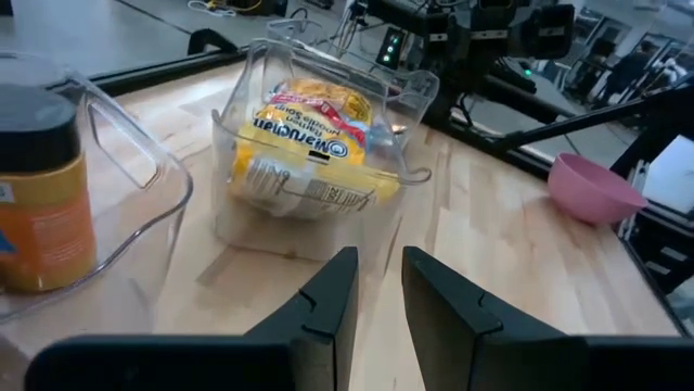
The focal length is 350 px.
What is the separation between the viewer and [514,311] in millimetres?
66

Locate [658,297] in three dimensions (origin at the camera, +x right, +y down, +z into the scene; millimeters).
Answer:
(420, 133, 473)

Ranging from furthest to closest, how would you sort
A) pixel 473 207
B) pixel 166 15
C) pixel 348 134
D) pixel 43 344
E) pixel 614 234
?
pixel 166 15, pixel 614 234, pixel 473 207, pixel 348 134, pixel 43 344

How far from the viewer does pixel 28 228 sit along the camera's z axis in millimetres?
176

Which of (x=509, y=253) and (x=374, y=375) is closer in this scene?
(x=374, y=375)

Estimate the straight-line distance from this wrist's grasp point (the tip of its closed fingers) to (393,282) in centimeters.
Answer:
22.0

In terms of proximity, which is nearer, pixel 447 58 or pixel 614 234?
pixel 447 58

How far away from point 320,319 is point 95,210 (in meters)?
0.283

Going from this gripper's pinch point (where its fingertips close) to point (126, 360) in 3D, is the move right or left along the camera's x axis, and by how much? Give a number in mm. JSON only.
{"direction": "left", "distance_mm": 33}

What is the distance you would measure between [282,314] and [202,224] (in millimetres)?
257

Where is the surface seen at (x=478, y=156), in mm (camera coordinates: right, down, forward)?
(244, -80, 666)

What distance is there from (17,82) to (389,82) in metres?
0.675

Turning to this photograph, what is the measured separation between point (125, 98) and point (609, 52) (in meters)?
5.679

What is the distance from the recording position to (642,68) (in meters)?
4.340

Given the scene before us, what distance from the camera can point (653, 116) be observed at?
0.597 metres

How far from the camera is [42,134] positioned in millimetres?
156

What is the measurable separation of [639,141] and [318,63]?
60.9 centimetres

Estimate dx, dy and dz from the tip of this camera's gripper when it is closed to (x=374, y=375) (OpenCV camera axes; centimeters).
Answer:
(0.7, 10.3, 13.2)

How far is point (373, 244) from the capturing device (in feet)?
1.156

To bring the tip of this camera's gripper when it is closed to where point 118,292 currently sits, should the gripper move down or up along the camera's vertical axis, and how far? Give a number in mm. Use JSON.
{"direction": "down", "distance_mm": 42}

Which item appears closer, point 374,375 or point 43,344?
point 43,344

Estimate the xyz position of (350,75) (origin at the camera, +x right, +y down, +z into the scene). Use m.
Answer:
(0.001, -0.249, 0.710)

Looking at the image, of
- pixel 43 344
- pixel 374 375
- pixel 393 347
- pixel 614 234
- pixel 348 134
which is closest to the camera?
pixel 43 344

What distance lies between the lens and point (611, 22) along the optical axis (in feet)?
14.254

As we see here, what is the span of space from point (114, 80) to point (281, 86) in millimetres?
198

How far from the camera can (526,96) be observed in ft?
3.444

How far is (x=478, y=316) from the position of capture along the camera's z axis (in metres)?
0.064
